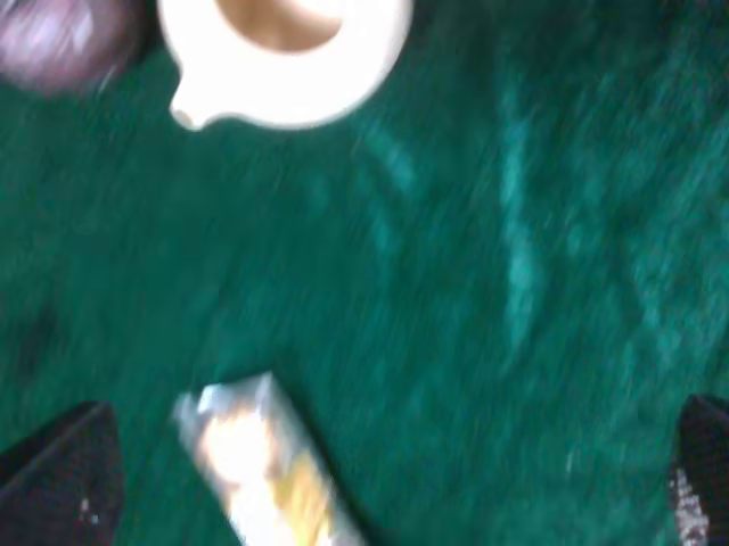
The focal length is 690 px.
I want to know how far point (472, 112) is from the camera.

30.1 centimeters

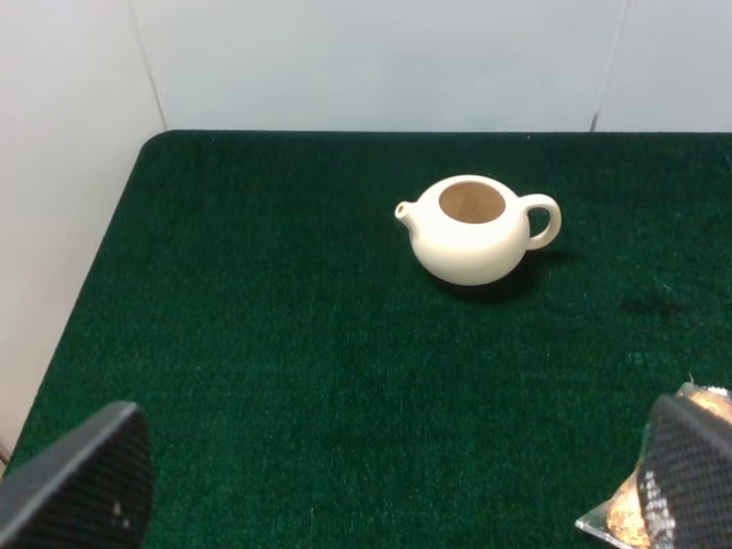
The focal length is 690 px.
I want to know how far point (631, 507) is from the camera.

36.8 centimeters

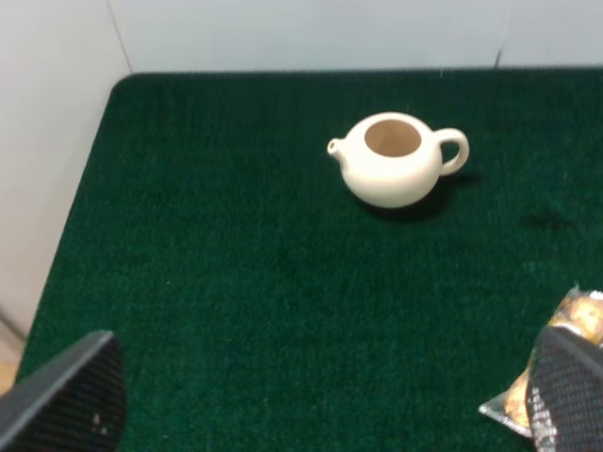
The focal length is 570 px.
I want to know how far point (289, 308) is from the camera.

44.4 centimeters

